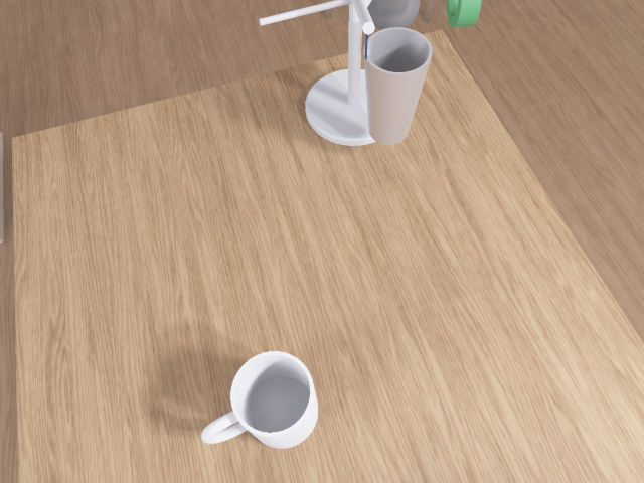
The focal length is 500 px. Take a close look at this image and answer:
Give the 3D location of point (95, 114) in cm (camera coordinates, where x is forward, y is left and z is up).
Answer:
(175.3, 79.2, 44.4)

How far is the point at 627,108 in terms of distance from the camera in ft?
5.507

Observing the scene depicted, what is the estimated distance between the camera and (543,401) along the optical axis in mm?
486

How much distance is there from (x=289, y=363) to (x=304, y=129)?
33.2 cm

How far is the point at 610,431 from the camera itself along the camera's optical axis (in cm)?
47.2

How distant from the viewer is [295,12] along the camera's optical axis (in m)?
0.512

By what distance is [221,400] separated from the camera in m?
0.498

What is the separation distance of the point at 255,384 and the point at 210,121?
0.365m

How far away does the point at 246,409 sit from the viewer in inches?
18.38

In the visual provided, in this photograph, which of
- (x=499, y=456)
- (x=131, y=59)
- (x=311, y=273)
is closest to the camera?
(x=499, y=456)

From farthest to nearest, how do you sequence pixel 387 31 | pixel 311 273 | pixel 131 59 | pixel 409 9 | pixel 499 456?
pixel 131 59 > pixel 409 9 > pixel 311 273 > pixel 387 31 > pixel 499 456

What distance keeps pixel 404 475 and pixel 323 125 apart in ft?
1.358

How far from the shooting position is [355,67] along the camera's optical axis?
1.971ft

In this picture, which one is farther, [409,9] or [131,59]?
[131,59]

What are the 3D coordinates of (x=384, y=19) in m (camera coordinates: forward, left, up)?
(0.608, -0.076, 0.269)

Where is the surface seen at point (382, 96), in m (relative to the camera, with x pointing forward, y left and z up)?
(0.500, -0.061, 0.145)

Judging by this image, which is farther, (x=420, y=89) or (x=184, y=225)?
(x=184, y=225)

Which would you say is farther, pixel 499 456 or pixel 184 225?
pixel 184 225

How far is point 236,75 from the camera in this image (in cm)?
181.6

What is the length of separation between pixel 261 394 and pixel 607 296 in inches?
14.88

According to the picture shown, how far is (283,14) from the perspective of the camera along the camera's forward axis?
51.0cm

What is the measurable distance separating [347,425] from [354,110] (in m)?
0.388

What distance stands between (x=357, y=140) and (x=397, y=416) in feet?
1.090
